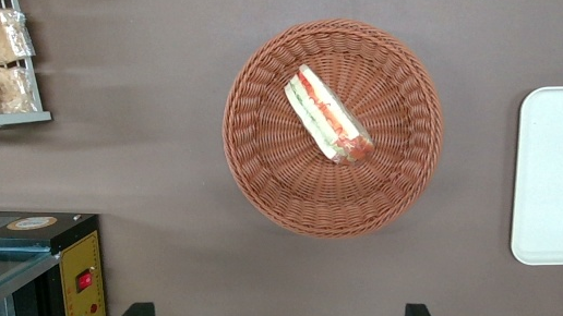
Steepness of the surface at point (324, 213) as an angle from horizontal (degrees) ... 47°
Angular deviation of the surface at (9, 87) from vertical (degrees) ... 80°
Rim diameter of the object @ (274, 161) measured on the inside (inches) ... 10.8 inches
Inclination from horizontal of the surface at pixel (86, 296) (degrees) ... 88°
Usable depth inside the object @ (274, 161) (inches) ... 1.9 inches
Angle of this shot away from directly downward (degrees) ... 12°
